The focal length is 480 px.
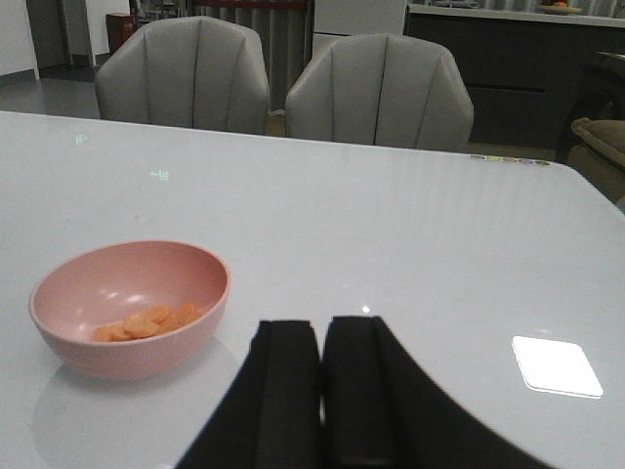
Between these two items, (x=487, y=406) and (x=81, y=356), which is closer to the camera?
(x=81, y=356)

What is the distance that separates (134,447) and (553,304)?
385 mm

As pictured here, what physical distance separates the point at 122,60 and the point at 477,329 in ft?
3.989

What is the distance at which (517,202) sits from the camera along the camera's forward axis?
2.270 feet

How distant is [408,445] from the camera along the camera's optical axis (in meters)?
0.071

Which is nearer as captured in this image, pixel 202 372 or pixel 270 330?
pixel 270 330

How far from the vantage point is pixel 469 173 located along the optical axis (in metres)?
0.799

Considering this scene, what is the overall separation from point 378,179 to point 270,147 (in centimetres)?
22.0

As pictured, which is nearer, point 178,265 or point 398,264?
point 178,265

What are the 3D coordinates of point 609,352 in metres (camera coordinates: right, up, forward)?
(0.251, -0.108, 0.406)

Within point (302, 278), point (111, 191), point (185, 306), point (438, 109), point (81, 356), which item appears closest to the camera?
point (81, 356)

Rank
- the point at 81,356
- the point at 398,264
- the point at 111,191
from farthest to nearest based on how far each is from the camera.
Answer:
the point at 111,191, the point at 398,264, the point at 81,356

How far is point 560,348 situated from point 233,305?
0.281 meters

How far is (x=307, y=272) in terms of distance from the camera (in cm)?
48.9

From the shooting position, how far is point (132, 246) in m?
0.405

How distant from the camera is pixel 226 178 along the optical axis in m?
0.709

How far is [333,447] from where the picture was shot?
74 mm

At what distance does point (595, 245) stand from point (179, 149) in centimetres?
63.1

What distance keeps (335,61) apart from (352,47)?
61 millimetres

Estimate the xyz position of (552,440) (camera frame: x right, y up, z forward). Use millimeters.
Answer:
(159, -143, 320)

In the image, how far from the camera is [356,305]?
0.444 m

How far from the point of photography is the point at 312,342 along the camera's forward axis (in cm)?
10.0

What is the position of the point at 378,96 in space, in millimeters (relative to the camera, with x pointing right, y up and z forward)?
(182, 339, 1291)
